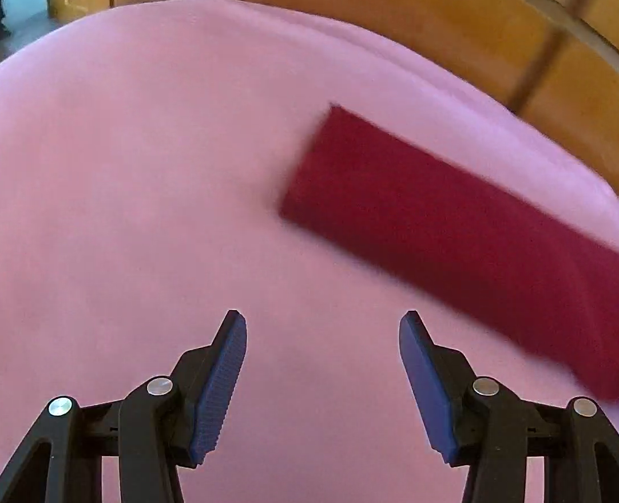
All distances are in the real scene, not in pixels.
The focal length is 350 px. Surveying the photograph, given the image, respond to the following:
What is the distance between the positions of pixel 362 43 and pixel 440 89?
78 mm

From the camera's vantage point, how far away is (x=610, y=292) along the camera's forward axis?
6.41 inches

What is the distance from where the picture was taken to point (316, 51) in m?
0.230

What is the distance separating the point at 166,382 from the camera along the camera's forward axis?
0.075 meters

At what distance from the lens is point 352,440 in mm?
119

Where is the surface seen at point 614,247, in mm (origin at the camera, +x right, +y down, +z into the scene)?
(225, 0, 191)

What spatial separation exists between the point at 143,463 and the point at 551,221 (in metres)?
0.232

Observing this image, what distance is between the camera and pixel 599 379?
133 millimetres

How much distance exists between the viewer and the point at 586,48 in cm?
22.5

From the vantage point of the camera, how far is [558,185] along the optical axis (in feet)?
0.693

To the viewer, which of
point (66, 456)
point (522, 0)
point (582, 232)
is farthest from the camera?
point (522, 0)

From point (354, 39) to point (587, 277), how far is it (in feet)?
0.826

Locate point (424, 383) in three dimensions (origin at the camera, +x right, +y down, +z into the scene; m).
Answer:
(0.030, 0.036, 0.087)

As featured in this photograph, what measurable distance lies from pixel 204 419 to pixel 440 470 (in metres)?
0.103

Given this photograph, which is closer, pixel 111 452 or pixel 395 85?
pixel 111 452

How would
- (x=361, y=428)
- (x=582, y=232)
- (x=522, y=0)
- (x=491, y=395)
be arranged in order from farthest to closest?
(x=522, y=0) → (x=582, y=232) → (x=361, y=428) → (x=491, y=395)

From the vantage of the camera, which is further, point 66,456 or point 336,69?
point 336,69

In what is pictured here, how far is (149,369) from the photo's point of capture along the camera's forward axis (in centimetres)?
11.8

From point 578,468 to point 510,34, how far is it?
0.370m

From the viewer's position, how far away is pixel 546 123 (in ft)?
0.990

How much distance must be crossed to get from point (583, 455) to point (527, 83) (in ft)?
1.198

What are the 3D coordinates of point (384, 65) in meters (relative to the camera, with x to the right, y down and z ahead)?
(0.056, -0.141, 0.238)

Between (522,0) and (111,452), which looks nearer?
(111,452)
